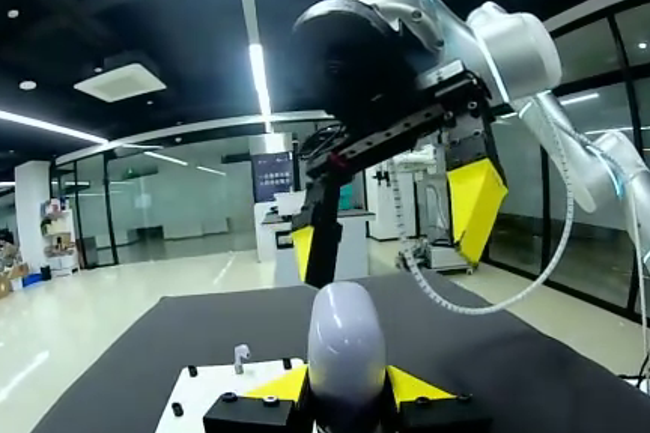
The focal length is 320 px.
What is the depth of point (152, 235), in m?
4.49
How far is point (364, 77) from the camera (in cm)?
16.7
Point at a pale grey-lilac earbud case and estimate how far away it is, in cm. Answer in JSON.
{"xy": [343, 333], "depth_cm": 9.2}
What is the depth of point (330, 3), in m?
0.14
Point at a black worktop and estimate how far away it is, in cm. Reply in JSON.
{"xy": [549, 402], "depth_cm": 24.4}
